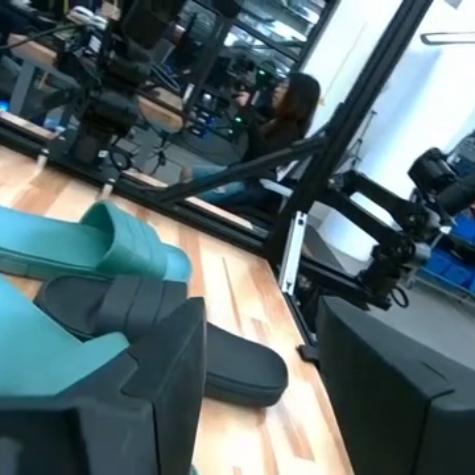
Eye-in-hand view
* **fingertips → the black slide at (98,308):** 0.298 metres
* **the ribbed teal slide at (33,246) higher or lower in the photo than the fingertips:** higher
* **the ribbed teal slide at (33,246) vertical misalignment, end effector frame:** down 0.089 metres
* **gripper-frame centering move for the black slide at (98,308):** left 0.125 metres, down 0.129 metres
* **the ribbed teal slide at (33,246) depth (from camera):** 0.409 metres
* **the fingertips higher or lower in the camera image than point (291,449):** higher
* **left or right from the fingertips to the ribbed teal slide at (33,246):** left
